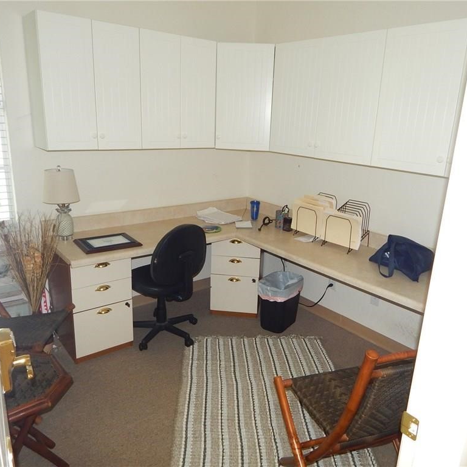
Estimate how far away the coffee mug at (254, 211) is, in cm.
346.0
